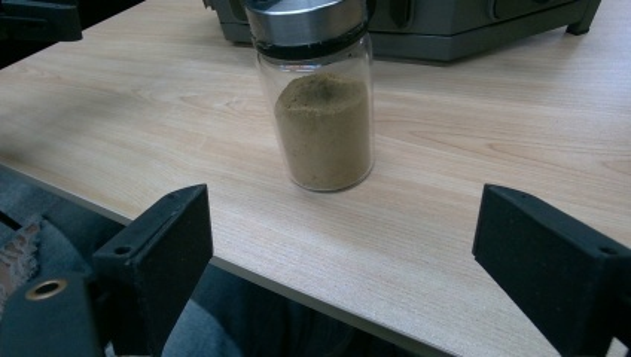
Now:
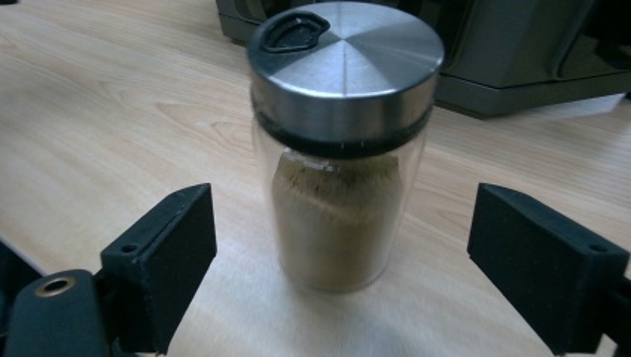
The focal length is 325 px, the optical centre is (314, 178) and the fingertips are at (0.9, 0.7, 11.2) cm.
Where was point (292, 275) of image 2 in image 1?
[300, 184]
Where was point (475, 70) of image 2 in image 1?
[428, 24]
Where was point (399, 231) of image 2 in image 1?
[380, 148]
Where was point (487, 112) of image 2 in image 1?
[446, 58]
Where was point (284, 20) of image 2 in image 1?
out of view
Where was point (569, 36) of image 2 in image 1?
out of view
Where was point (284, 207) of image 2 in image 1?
[283, 118]
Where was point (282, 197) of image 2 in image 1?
[281, 112]
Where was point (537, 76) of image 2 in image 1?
[480, 20]
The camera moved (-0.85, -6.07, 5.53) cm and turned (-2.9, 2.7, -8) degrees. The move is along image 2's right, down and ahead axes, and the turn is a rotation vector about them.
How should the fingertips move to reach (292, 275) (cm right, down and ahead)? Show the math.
Match in image 1: (300, 184)
Lens distortion: small
With the camera's turn undone = (300, 184) rotated by (2.9, -2.7, 8) degrees = (285, 165)
Disparity in y = 165 - 275 = -110 px
Pixels from centre = 165 - 178 = -13 px
Depth = (focal length * move down - pixels from centre * move ahead) / disparity = (325 * (-6.07) - (-13) * 5.53) / (-110) = (-1972.75 - (-71.89)) / (-110) = -1900.86 / (-110) = 17.3 cm
Right of the camera = (x - centre x) * depth / focal length = (292 - 314) * 17.3 / 325 = -1.2 cm
Down from the camera = (y - centre y) * depth / focal length = (275 - 178) * 17.3 / 325 = 5.2 cm
Offset = (right, down, depth) - fingertips = (-1.2, 5.2, 17.3) - (0.9, 0.7, 11.2) = (-2.1, 4.5, 6.1) cm
If I closed now, would that point be between the fingertips? no
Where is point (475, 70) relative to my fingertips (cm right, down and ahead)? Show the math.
Match in image 1: (428, 24)
Lens distortion: small
With the camera's turn undone = (428, 24) rotated by (2.9, -2.7, 8) degrees = (435, 23)
Disparity in y = 23 - 70 = -47 px
Pixels from centre = 23 - 178 = -155 px
Depth = (focal length * move down - pixels from centre * move ahead) / disparity = (325 * (-6.07) - (-155) * 5.53) / (-47) = (-1972.75 - (-857.15)) / (-47) = -1115.6 / (-47) = 23.7 cm
Right of the camera = (x - centre x) * depth / focal length = (475 - 314) * 23.7 / 325 = 11.7 cm
Down from the camera = (y - centre y) * depth / focal length = (70 - 178) * 23.7 / 325 = -7.9 cm
Offset = (right, down, depth) - fingertips = (11.7, -7.9, 23.7) - (0.9, 0.7, 11.2) = (10.8, -8.6, 12.5) cm
If I closed now, would that point be between the fingertips? no
